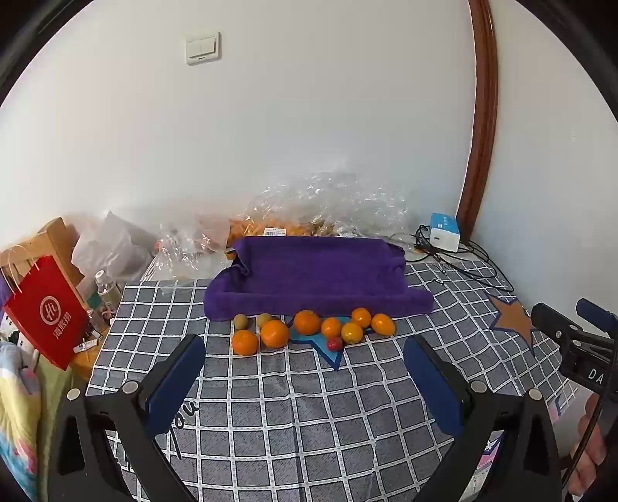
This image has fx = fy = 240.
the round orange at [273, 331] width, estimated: 42 mm.
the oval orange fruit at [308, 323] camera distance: 351 mm.
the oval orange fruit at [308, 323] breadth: 41 mm.
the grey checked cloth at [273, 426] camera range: 237 mm.
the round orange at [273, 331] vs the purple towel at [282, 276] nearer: The round orange.
